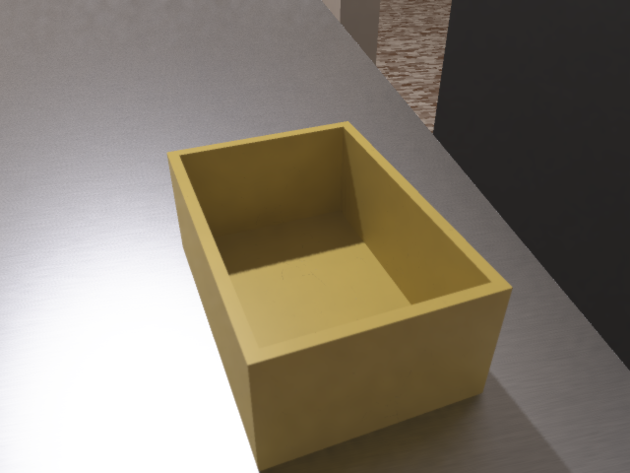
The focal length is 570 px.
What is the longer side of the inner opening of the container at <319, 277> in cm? 19
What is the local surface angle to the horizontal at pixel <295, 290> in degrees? 0
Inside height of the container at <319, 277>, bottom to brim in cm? 8
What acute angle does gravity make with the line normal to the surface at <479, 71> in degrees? 90
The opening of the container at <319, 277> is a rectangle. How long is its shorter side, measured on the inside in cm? 13
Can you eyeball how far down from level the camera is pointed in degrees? 37
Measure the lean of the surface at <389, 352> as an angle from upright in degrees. 0
